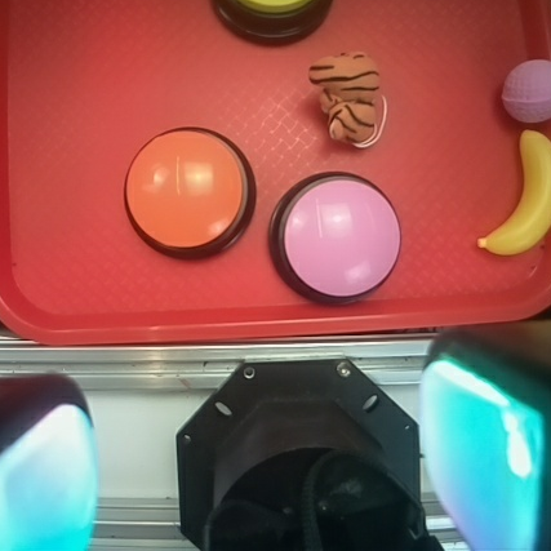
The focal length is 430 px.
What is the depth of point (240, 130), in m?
0.291
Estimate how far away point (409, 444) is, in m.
0.261
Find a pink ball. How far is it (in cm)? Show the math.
Pixel: (536, 89)
Edges: (534, 60), (534, 123)
Size in pixels = 123 − 60 = 63 px
Actual size ≈ 4.1 cm
Distance = focal length × actual size / size in pixels = 430 × 4.1 / 63 = 28.0 cm
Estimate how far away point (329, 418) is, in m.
0.233
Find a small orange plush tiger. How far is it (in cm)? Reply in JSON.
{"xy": [347, 94], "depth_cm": 25.6}
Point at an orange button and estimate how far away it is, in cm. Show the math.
Pixel: (189, 189)
Edges: (189, 128), (189, 258)
Size in pixels = 258 − 128 = 130 px
Actual size ≈ 8.2 cm
Distance = focal length × actual size / size in pixels = 430 × 8.2 / 130 = 27.1 cm
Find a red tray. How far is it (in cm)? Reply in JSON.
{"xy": [60, 61], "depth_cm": 29.3}
